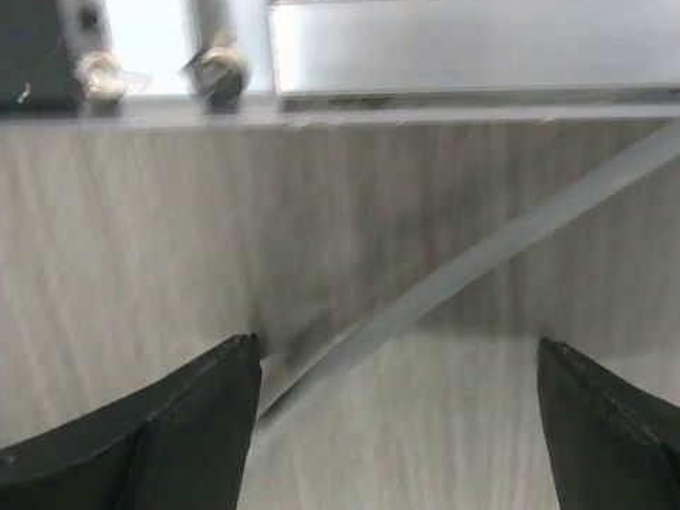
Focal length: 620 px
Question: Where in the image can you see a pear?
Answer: No pear in view.

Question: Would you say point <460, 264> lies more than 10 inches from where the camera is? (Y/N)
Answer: N.

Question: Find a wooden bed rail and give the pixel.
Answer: Not in the image.

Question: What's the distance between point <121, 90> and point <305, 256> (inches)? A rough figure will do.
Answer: 2 inches.

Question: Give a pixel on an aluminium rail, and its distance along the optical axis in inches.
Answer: <601, 41>, 5 inches

